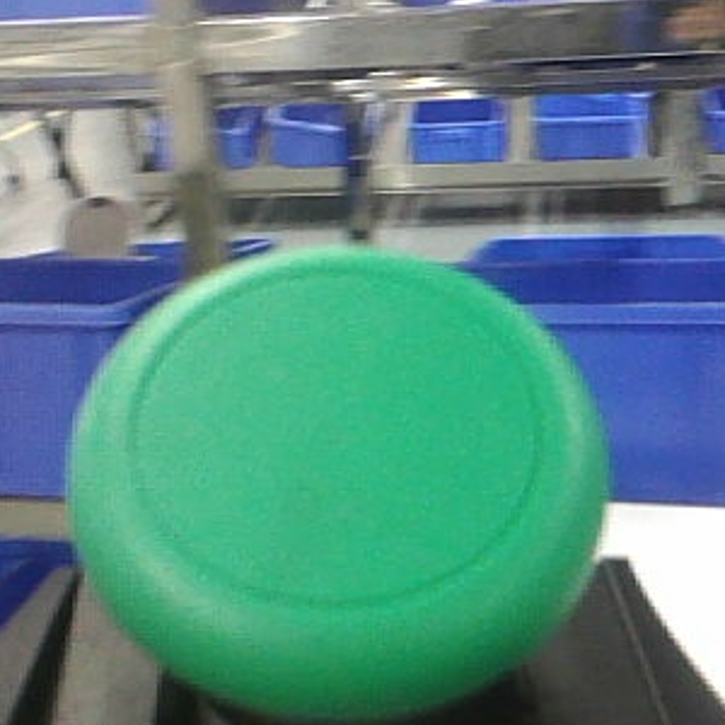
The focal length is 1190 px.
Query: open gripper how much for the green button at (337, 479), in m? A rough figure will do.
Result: 0.04 m.
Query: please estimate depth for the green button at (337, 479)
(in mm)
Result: 81 mm.
